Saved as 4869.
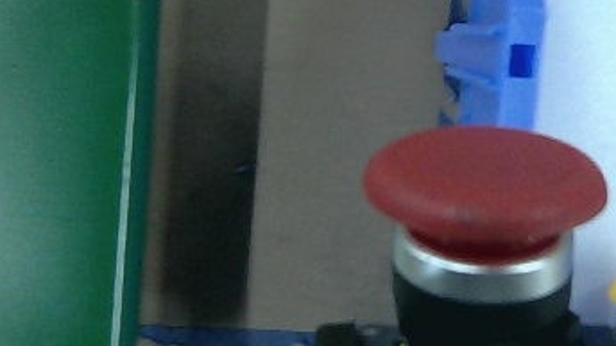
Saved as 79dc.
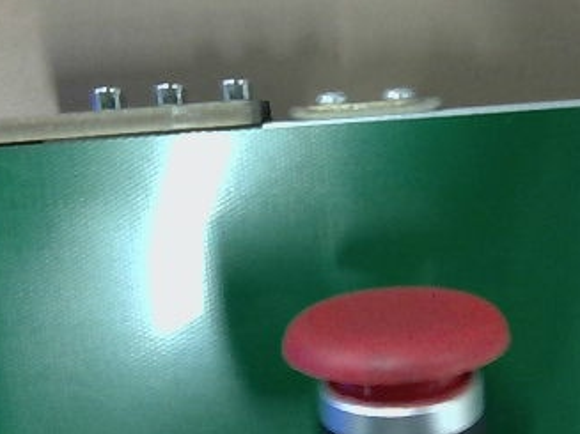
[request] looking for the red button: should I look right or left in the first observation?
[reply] right
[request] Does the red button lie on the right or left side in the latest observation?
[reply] right
